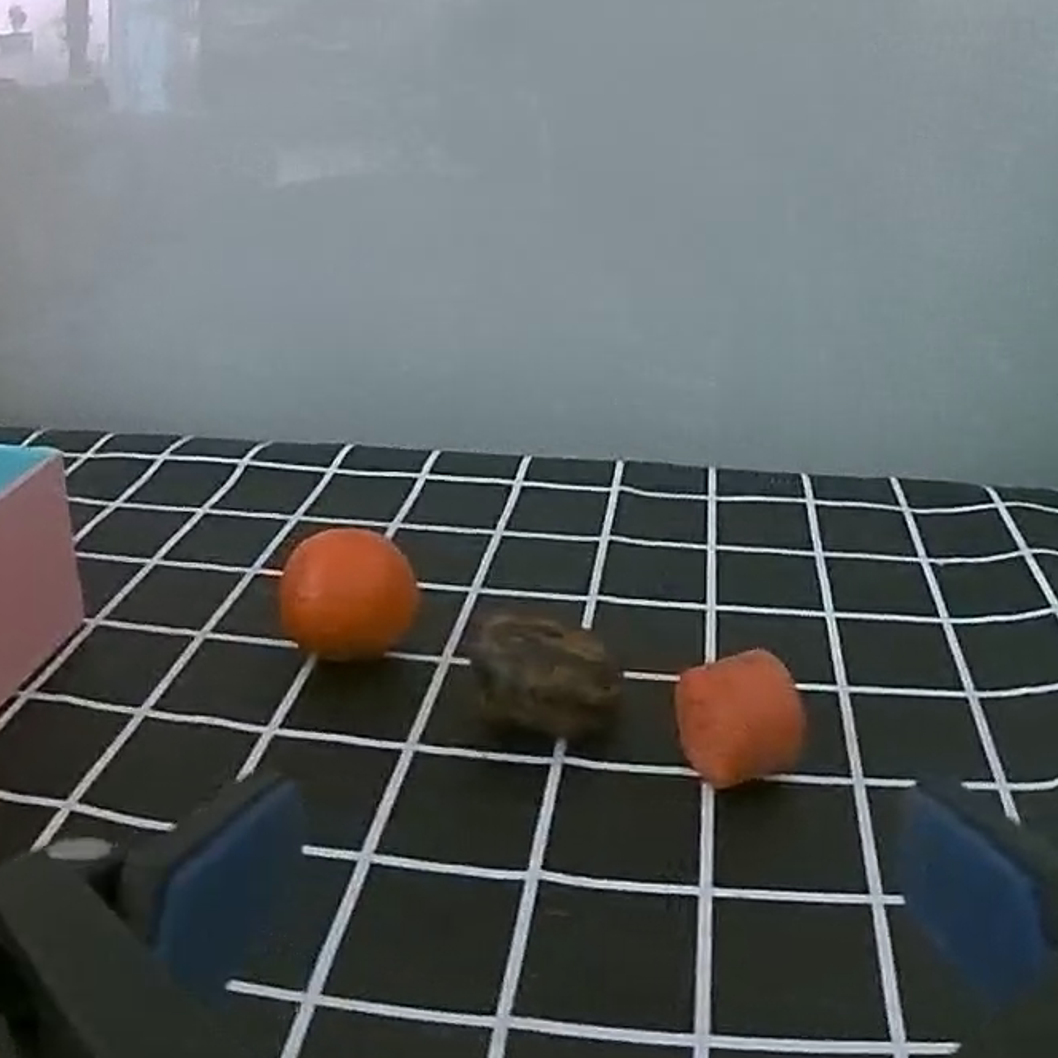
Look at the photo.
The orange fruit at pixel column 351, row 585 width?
roughly 4.0 cm
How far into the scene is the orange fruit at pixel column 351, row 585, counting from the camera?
It's about 32.6 cm away.
